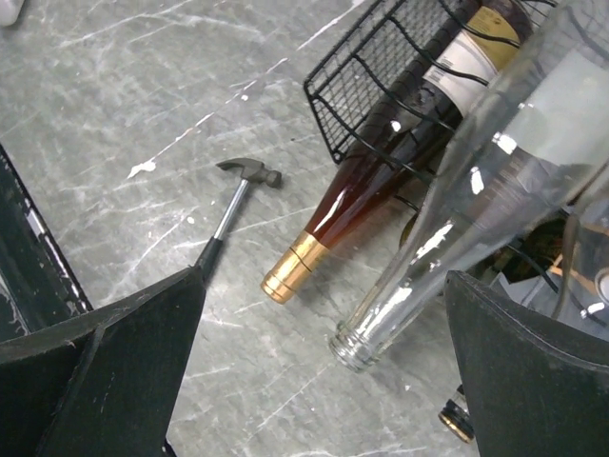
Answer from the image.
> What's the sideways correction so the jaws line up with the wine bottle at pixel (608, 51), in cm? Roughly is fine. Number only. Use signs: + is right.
+16
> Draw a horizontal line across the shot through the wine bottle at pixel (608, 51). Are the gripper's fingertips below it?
yes
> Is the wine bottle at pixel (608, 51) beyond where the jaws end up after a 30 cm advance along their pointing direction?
no
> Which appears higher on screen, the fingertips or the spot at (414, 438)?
the fingertips
